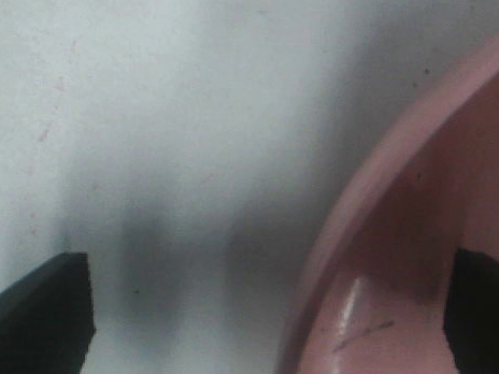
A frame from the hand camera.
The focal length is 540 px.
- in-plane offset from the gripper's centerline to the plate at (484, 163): 5 cm to the right / 3 cm up
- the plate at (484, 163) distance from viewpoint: 11 cm
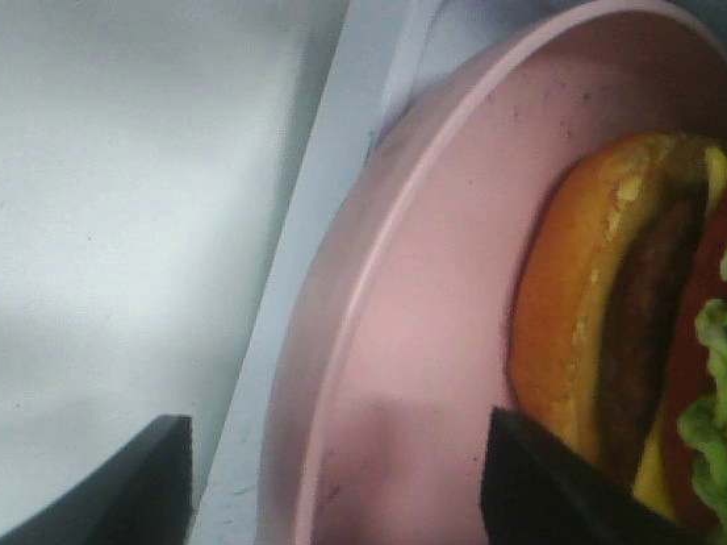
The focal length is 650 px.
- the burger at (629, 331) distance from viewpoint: 19 cm
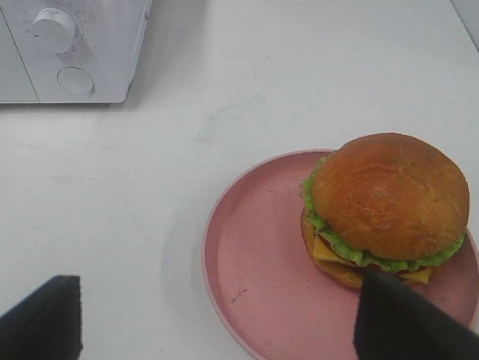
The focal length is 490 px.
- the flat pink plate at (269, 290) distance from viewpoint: 38 cm
